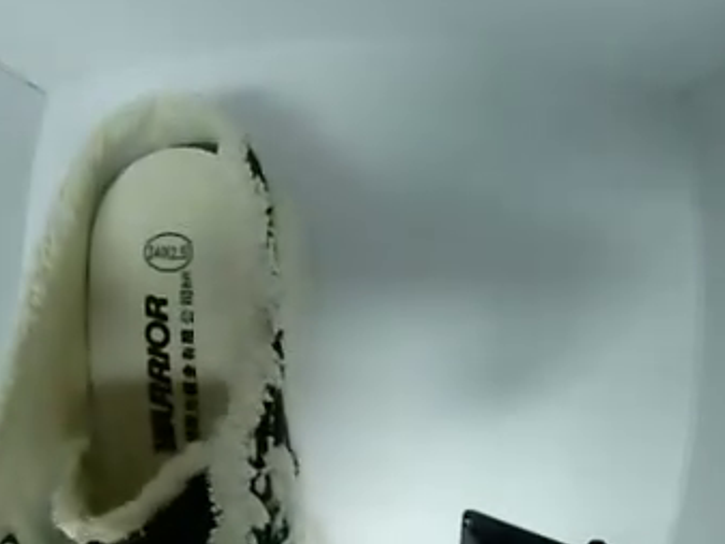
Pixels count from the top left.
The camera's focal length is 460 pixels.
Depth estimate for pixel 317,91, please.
Roughly 162 mm.

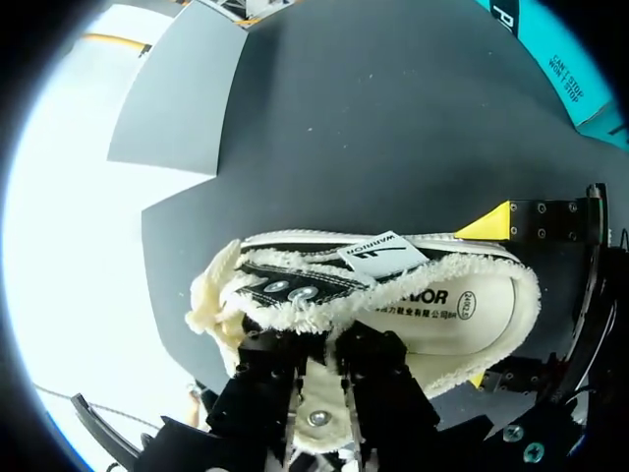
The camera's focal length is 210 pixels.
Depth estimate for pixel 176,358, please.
Roughly 358 mm.

